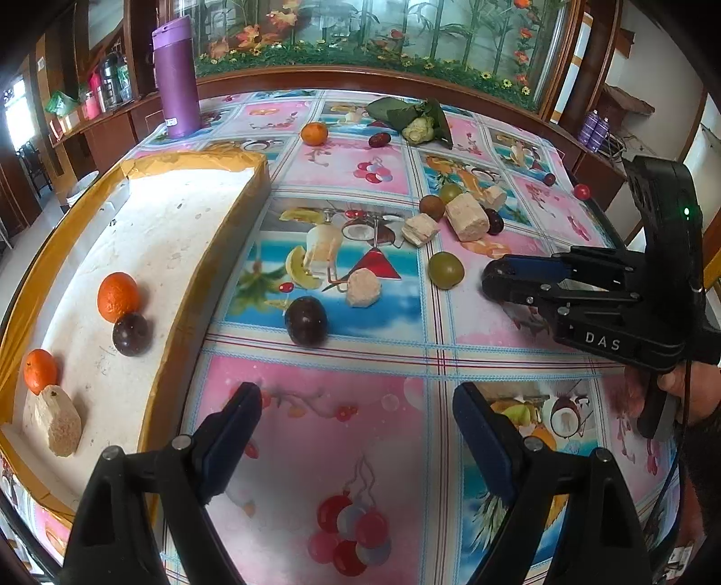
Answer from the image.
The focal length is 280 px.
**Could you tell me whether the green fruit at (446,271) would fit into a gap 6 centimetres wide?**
Yes

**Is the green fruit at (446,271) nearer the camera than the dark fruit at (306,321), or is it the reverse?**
The dark fruit

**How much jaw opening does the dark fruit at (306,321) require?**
2.2 centimetres

